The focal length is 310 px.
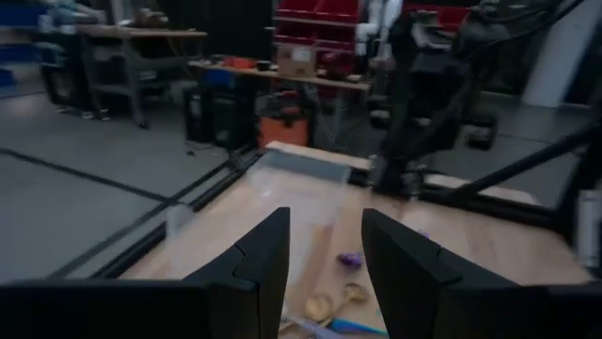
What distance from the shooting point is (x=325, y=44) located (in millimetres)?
3817

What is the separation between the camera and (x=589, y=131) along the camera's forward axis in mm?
587

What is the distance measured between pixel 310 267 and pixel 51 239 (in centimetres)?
189.1

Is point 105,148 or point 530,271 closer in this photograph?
point 530,271

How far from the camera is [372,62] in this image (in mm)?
2662

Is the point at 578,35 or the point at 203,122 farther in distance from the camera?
the point at 578,35

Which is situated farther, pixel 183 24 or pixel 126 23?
pixel 183 24

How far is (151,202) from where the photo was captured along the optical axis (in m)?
2.13

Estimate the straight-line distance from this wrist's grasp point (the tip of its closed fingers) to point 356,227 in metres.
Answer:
0.52

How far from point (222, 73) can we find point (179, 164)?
122.7 centimetres

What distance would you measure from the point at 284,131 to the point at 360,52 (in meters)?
1.00

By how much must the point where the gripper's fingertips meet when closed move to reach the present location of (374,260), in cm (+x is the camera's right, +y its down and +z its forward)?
(1.2, 0.8, -1.8)

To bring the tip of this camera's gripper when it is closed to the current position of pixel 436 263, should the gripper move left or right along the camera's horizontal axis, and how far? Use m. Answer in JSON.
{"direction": "right", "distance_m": 0.019}

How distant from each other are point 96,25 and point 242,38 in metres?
1.76

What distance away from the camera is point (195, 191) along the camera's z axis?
2336 mm

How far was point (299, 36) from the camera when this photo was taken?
3999 millimetres

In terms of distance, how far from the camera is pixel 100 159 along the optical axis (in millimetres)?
2654

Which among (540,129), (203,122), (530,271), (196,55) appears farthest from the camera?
(540,129)

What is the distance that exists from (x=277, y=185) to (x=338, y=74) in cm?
240.2

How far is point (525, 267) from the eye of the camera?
548 mm

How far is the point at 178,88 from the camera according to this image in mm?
4407

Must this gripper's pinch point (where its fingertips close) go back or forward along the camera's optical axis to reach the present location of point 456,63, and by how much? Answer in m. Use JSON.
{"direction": "forward", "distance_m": 0.288}

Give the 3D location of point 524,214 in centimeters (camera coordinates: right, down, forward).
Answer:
(50.9, 9.6, 69.3)

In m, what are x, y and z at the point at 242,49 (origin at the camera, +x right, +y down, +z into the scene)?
(-0.874, -1.765, 4.361)

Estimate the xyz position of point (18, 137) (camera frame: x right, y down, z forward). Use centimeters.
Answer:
(-273.0, -33.0, 288.9)

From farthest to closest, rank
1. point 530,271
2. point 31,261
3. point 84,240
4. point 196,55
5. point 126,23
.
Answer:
point 196,55, point 126,23, point 84,240, point 31,261, point 530,271

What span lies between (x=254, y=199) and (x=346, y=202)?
0.21m
